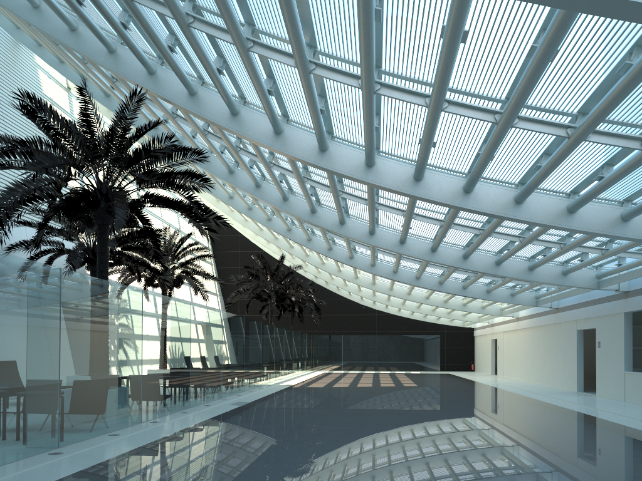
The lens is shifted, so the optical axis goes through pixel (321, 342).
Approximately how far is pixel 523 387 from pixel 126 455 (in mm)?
18373

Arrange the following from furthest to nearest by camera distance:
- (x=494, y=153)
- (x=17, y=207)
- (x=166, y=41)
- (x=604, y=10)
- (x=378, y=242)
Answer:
(x=378, y=242), (x=17, y=207), (x=166, y=41), (x=494, y=153), (x=604, y=10)

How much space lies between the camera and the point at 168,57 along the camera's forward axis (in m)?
9.46

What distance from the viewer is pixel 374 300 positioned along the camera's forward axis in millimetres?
34639

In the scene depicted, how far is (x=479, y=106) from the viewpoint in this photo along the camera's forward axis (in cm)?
731

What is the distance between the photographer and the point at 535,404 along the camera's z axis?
15590 millimetres

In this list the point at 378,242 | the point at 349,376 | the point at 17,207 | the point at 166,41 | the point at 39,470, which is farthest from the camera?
the point at 349,376

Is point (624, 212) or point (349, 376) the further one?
point (349, 376)

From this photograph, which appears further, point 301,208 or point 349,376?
point 349,376

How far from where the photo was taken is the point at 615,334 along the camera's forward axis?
16617 millimetres

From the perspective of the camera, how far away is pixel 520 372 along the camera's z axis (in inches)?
1087

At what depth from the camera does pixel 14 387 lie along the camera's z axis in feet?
23.0

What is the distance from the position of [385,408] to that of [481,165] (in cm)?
716

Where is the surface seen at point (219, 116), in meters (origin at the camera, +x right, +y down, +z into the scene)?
(-1.99, -4.44, 10.76)

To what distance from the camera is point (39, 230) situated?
1245 centimetres

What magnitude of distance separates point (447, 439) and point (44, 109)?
31.3ft

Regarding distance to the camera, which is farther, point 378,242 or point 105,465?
point 378,242

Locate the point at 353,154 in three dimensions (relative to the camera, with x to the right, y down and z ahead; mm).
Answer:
(619, -3601, 10475)

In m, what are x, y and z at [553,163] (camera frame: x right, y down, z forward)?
(3.43, -2.64, 8.07)

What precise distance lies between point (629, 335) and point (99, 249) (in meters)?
14.5

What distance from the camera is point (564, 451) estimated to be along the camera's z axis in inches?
322

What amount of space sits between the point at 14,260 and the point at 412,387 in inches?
688

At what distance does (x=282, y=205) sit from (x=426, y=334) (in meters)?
25.9
